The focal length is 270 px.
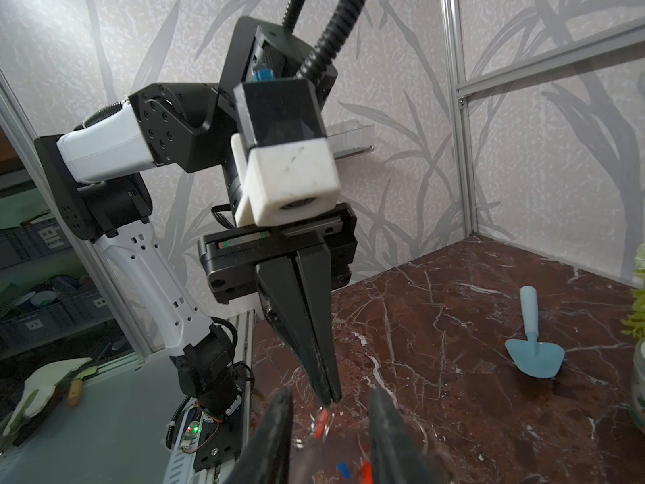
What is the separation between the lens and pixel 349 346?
55.4 cm

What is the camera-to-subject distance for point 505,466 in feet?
1.004

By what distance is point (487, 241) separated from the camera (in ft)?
2.509

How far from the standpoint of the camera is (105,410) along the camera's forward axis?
23.18 inches

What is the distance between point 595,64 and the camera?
471 mm

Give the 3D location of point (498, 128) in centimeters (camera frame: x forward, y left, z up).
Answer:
(69.0, -45.0, 27.2)

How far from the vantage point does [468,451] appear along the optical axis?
329 millimetres

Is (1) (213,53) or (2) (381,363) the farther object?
(1) (213,53)

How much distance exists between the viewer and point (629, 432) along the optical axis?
0.981ft

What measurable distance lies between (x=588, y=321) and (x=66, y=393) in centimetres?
111.4

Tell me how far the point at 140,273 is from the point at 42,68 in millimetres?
529

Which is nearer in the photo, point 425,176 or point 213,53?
point 213,53

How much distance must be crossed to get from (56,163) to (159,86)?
0.208 metres

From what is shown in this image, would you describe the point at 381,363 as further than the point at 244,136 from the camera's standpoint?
Yes

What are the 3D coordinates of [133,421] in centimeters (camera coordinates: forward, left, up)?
(53.5, 36.8, -32.8)

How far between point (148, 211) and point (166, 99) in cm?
23.5

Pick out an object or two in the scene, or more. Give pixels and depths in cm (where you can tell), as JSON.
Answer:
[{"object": "small blue key", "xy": [342, 471]}, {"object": "blue trowel", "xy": [533, 348], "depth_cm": 41.8}]

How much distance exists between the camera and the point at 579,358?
39.0 cm
